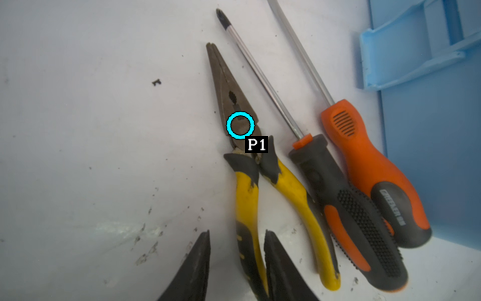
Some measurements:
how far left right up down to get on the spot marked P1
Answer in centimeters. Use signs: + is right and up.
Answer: (0.3, 5.2)
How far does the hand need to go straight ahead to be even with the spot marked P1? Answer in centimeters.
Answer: 3.7
